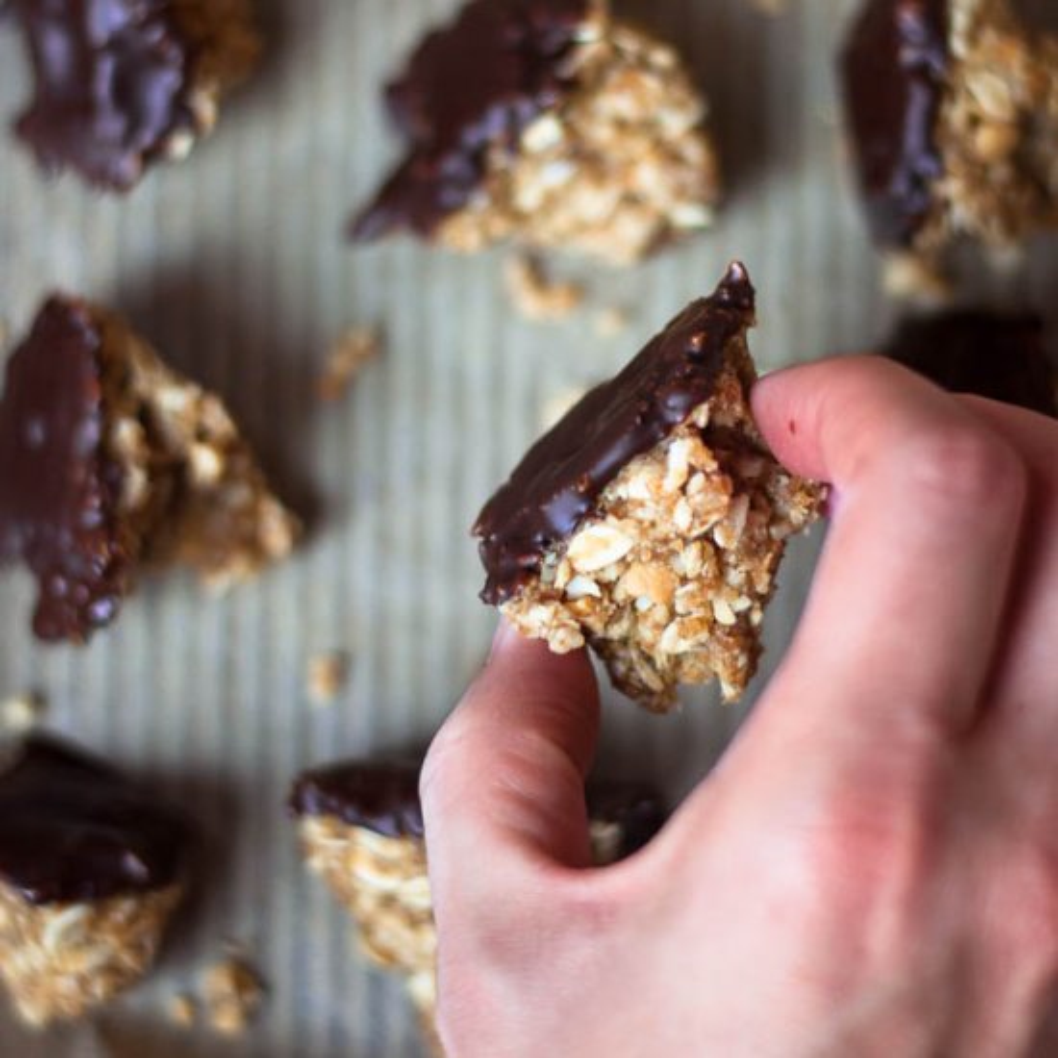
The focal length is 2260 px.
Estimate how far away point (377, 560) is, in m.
0.29
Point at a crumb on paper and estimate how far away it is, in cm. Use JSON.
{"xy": [539, 291], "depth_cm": 29.1}
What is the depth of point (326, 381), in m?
0.29
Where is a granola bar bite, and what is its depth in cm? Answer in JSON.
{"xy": [654, 514], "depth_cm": 20.3}
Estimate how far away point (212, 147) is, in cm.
29.6
